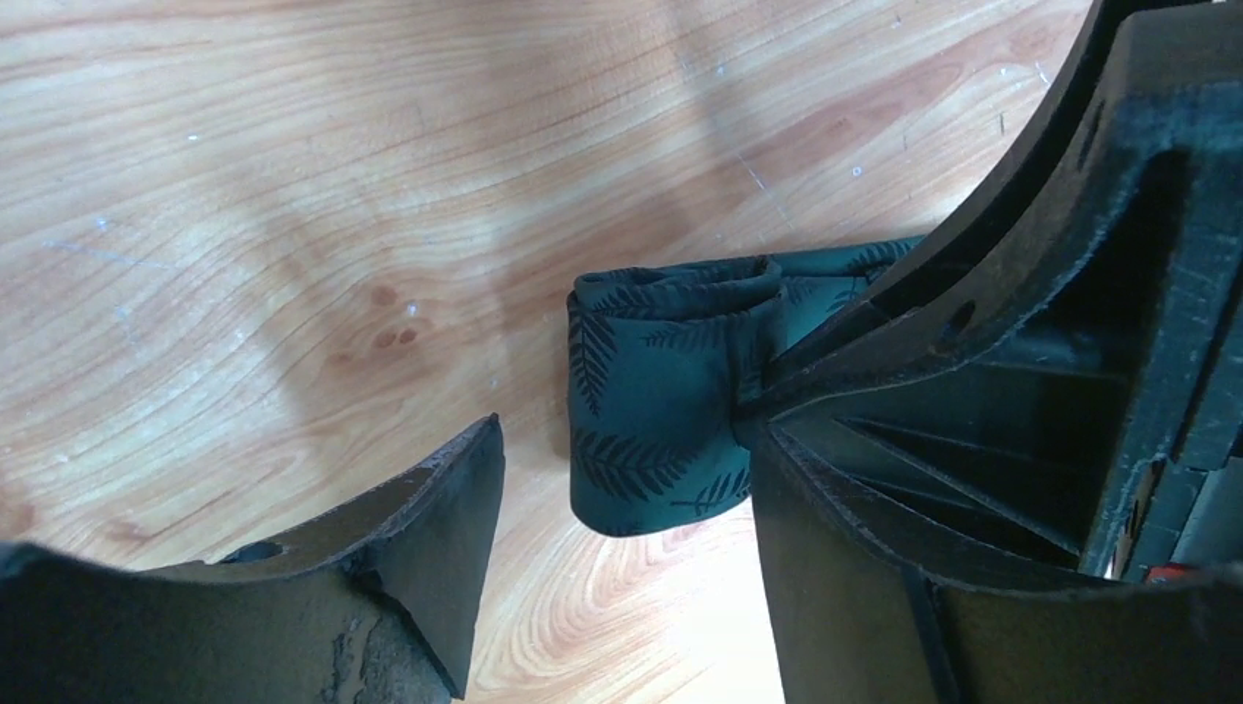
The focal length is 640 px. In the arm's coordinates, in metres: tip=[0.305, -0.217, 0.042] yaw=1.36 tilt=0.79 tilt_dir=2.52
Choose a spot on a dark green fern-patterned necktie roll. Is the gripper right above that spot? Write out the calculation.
Dark green fern-patterned necktie roll: pixel (679, 329)
Where the gripper would land: (626, 432)
Offset right in the image ≈ 0.008 m
Offset up in the image ≈ 0.025 m
Image right, in the arm's axes = (cos(yaw), sin(yaw)) = (cos(1.36), sin(1.36)) = (0.209, 0.978)
Image up, in the arm's axes = (-sin(yaw), cos(yaw)) = (-0.978, 0.209)
Move = offset right × image right + offset up × image up = 0.008 × (0.209, 0.978) + 0.025 × (-0.978, 0.209) = (-0.023, 0.013) m
Target = tip + move = (0.305, -0.217) + (-0.023, 0.013) = (0.282, -0.204) m
Distance to move = √((-0.023)² + 0.013²) = 0.026 m
Lined up (within 0.02 m)? 0.026 ≥ 0.02, so no
